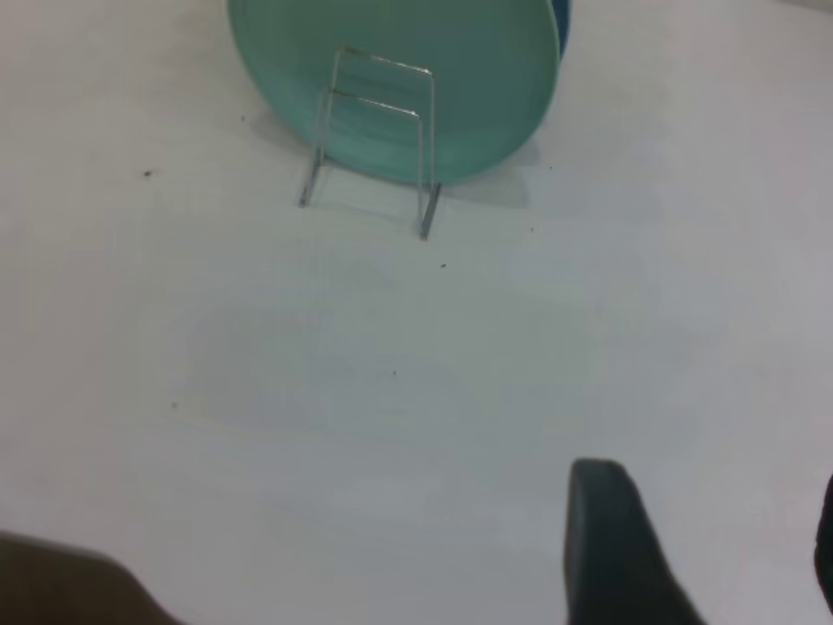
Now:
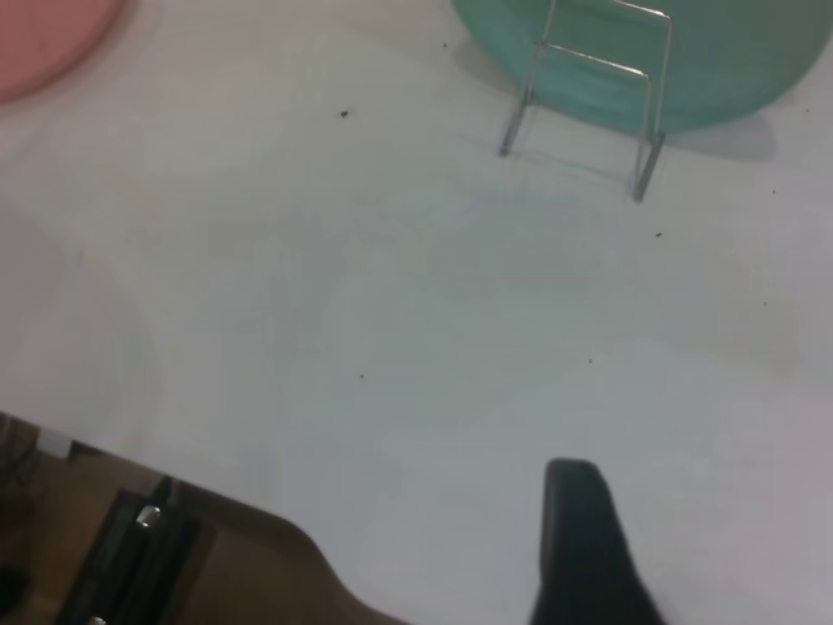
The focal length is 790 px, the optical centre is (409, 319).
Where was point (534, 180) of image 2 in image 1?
[332, 226]
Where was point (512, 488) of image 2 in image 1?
[331, 496]
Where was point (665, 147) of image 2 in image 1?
[442, 196]
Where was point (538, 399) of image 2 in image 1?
[350, 412]
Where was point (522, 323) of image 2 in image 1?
[330, 347]
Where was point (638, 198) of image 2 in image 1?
[423, 236]
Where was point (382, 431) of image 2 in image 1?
[198, 457]
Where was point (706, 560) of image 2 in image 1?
[511, 538]
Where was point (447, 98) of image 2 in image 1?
[247, 160]
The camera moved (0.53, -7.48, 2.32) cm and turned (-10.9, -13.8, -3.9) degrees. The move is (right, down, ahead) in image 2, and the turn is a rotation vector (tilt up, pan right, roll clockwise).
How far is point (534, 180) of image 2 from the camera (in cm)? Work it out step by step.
Match in image 1: (332, 226)
Lens distortion: small
With the camera's turn undone = (332, 226) rotated by (10.9, 13.8, 3.9) degrees = (537, 68)
Disparity in y = 68 - 180 = -112 px
Pixels from centre = 68 - 319 = -251 px
Depth = (focal length * move down - pixels from centre * move ahead) / disparity = (790 * (-7.48) - (-251) * 2.32) / (-112) = (-5909.2 - (-582.32)) / (-112) = -5326.88 / (-112) = 47.6 cm
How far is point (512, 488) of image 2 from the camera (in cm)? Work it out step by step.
Match in image 1: (331, 496)
Lens distortion: small
With the camera's turn undone = (331, 496) rotated by (10.9, 13.8, 3.9) degrees = (516, 344)
Disparity in y = 344 - 488 = -144 px
Pixels from centre = 344 - 319 = 25 px
Depth = (focal length * move down - pixels from centre * move ahead) / disparity = (790 * (-7.48) - 25 * 2.32) / (-144) = (-5909.2 - 58) / (-144) = -5967.2 / (-144) = 41.4 cm
